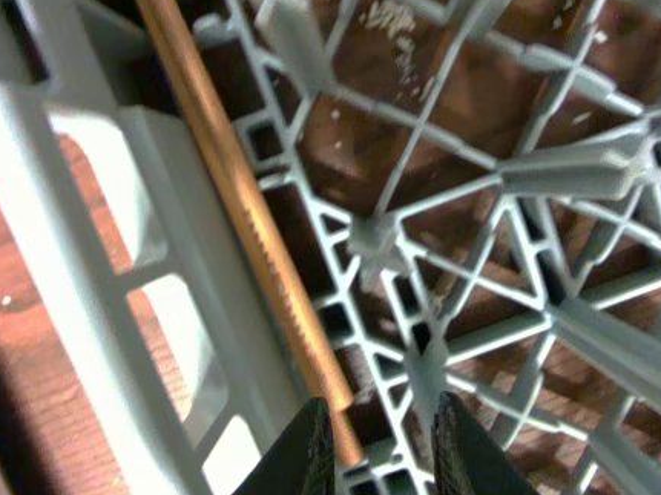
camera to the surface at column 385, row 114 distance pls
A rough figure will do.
About 16 cm from the camera.
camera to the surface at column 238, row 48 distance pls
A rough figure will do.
About 18 cm from the camera.
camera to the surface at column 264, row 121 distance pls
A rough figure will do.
About 17 cm from the camera.
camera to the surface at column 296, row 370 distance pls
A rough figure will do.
About 18 cm from the camera.
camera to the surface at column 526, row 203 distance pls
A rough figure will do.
About 17 cm from the camera.
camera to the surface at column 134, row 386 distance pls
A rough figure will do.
About 10 cm from the camera.
